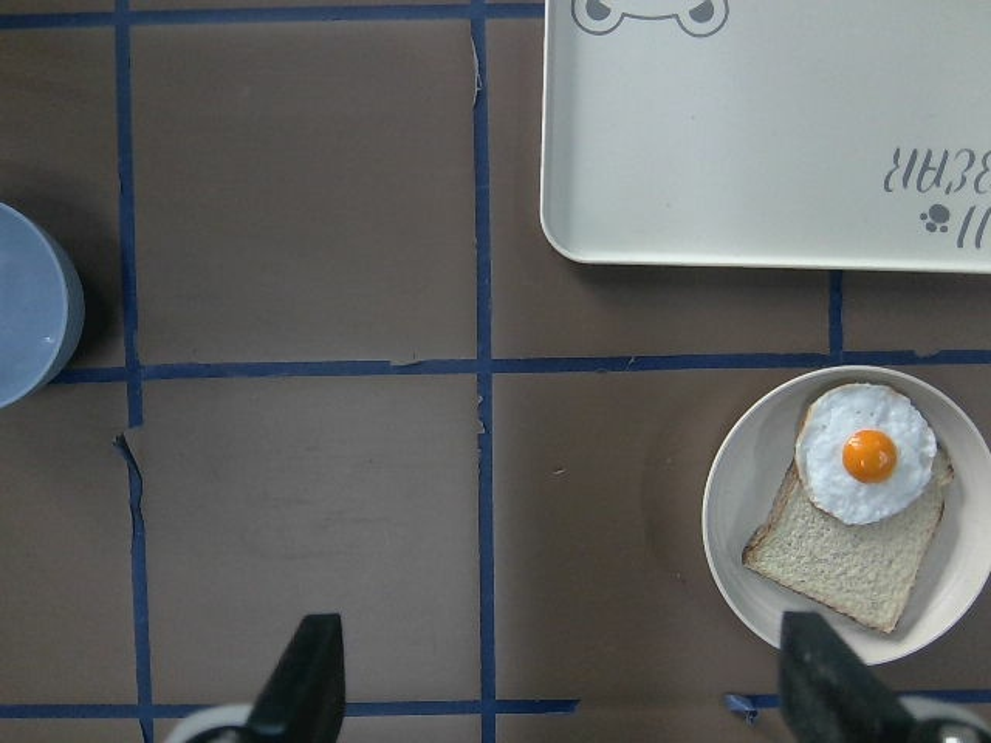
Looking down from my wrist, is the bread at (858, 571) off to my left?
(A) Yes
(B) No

B

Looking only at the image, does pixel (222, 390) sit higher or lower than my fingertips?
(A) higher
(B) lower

A

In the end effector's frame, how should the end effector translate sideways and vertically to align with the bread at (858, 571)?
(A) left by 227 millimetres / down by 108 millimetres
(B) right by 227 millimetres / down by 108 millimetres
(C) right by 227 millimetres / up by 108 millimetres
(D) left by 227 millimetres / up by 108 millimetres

B

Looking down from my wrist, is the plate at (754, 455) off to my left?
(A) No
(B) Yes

A

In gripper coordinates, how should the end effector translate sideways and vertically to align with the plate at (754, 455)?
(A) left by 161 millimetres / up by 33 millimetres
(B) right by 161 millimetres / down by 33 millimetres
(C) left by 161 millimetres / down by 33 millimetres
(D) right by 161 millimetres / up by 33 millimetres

B

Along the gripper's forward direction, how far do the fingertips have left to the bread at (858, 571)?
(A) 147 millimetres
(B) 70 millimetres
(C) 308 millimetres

C

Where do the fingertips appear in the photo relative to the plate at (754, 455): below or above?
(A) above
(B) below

B

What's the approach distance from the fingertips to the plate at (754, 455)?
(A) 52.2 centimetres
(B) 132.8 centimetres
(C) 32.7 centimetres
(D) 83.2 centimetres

C

